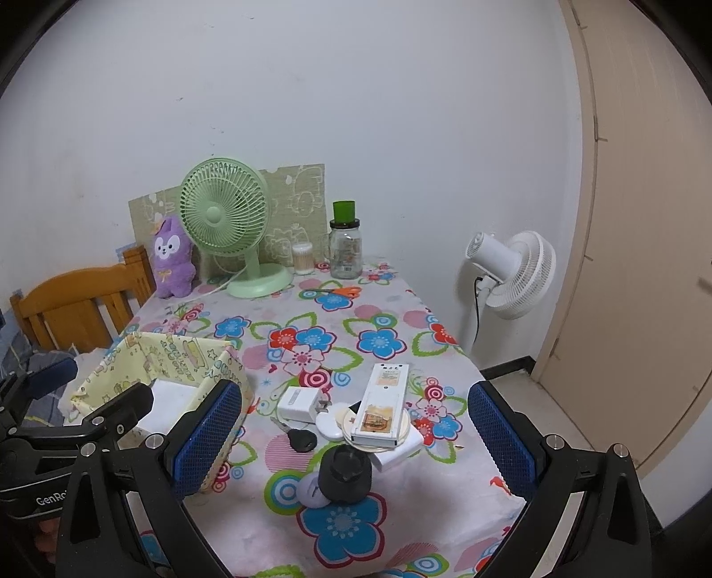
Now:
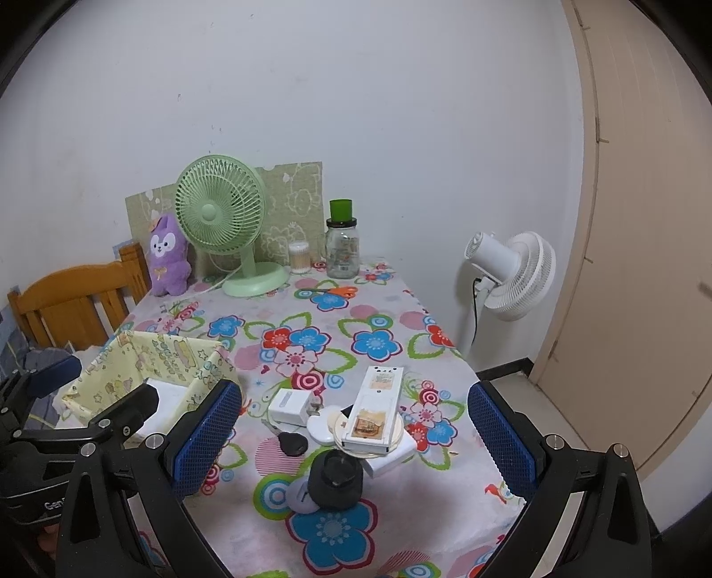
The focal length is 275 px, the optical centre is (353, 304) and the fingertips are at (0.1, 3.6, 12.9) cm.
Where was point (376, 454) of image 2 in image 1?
[384, 447]
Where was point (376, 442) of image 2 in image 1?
[385, 436]
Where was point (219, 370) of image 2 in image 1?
[229, 369]
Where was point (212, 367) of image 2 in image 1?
[222, 366]
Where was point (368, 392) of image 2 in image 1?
[376, 388]
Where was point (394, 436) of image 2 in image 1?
[401, 430]
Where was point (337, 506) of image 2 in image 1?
[346, 500]
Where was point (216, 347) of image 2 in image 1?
[225, 347]
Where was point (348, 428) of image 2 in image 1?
[357, 423]
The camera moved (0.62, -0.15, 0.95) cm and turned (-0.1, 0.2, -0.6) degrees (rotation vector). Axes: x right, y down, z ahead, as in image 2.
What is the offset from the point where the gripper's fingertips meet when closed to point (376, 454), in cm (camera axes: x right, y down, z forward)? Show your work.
In image 1: (384, 447)
Lens distortion: too large to triangulate
Depth by eye ≈ 23.4 cm
Right of the camera ≈ 2.1 cm
Down from the camera ≈ 14.3 cm
From the fingertips = (right, down, depth) − fingertips = (2.1, 14.3, 23.4) − (0.1, 3.6, 12.9) = (2.0, 10.7, 10.5) cm
Between the fingers? no
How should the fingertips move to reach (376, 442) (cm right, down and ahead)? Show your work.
In image 1: (385, 436)
Lens distortion: small
Corrected for the turn = (385, 436) rotated by (0.1, -0.2, 0.6) degrees = (383, 436)
Parallax in x = 383 − 376 = 7 px, too small to triangulate
Depth by eye ≈ 22.0 cm
Right of the camera ≈ 2.0 cm
Down from the camera ≈ 12.2 cm
From the fingertips = (right, down, depth) − fingertips = (2.0, 12.2, 22.0) − (0.1, 3.6, 12.9) = (1.9, 8.6, 9.1) cm
Between the fingers? no
